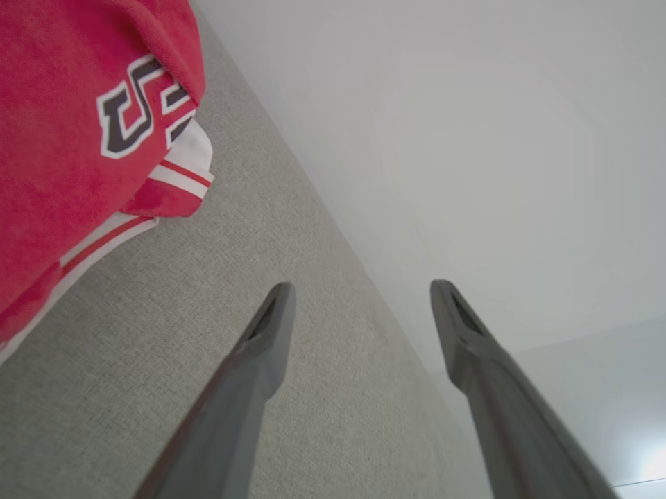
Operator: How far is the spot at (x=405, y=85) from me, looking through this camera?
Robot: Maybe 481 millimeters.
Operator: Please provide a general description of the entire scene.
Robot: A red garment with white striped trim and dark, white-outlined lettering lies on a grey, fabric-like surface at the upper left. Dark gripper fingers extend into view from the bottom of the photo. A plain, pale wall-like surface fills the right side, with a bright light at the lower right corner.
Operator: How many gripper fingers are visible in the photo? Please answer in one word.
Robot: Two
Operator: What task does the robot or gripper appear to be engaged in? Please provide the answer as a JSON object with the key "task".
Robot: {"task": "handling or folding a garment"}
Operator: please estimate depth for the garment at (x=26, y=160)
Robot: Close to 101 millimeters.
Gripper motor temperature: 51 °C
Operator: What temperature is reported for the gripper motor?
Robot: The gripper motor temperature is reported as 51 °C.
